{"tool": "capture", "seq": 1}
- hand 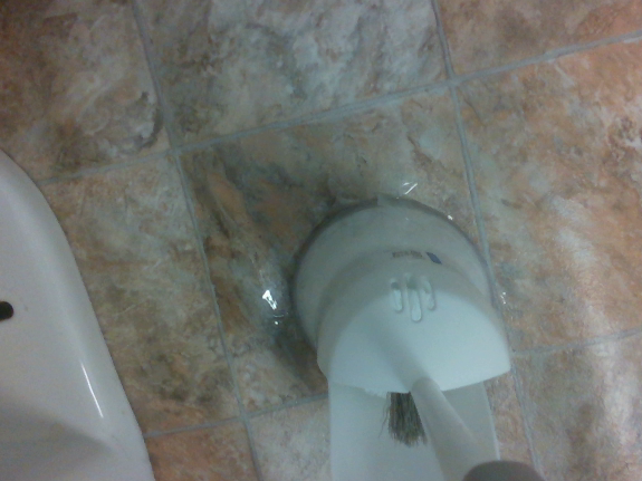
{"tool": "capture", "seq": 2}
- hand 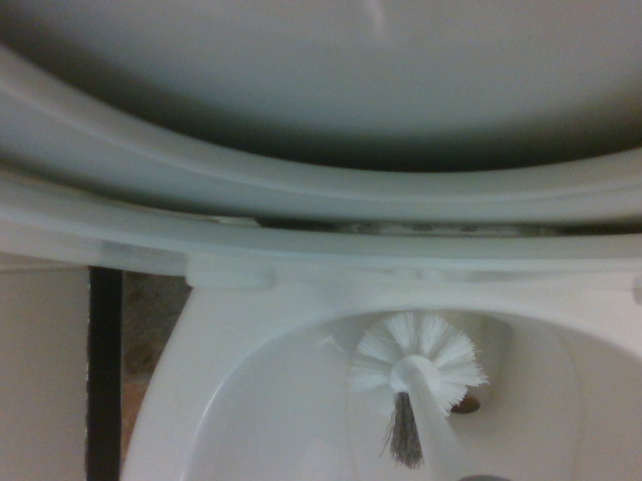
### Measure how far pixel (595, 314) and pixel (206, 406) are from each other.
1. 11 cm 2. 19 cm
2.

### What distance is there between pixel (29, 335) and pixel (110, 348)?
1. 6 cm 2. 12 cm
2.

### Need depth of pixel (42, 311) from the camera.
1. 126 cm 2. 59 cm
2.

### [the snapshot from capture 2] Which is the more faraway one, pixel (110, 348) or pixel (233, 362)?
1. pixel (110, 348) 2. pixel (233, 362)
1.

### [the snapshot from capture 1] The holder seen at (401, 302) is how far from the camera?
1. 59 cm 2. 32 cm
2.

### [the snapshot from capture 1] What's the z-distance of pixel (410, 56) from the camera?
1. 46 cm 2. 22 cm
1.

